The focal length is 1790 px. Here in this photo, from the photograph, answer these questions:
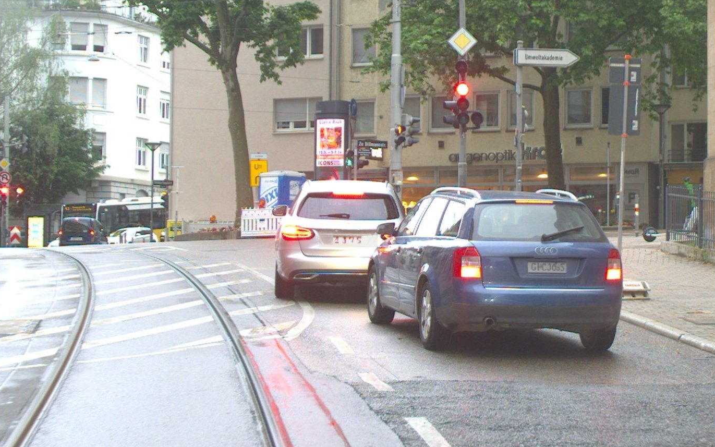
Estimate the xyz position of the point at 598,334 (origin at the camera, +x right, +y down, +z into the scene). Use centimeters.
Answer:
(218, 100, 1609)

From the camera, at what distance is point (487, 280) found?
15104 mm

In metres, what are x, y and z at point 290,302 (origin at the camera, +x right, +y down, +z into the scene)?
(-0.80, 0.93, 21.31)

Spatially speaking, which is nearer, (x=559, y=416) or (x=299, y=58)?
(x=559, y=416)

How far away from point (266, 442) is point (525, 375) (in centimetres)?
458

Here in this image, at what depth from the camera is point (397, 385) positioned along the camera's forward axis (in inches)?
537

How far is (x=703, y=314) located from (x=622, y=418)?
8.26 meters

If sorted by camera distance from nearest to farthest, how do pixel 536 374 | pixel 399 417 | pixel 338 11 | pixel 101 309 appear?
pixel 399 417, pixel 536 374, pixel 101 309, pixel 338 11

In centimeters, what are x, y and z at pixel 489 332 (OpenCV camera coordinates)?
(115, 95, 1559)

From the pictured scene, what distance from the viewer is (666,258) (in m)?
29.5

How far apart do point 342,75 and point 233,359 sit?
2346 inches

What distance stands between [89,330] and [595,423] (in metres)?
7.00

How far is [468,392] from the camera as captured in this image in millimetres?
12956

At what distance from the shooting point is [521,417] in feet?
37.4

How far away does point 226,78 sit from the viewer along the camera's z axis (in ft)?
250

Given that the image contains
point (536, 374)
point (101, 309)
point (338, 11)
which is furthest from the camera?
point (338, 11)

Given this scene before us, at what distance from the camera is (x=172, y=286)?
23808mm

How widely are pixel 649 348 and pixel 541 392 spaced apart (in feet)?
13.3

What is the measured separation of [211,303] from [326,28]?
178 ft

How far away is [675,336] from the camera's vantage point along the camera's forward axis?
17915 mm

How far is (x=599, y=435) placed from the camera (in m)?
10.9

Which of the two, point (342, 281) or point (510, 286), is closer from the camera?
point (510, 286)

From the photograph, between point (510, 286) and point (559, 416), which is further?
point (510, 286)
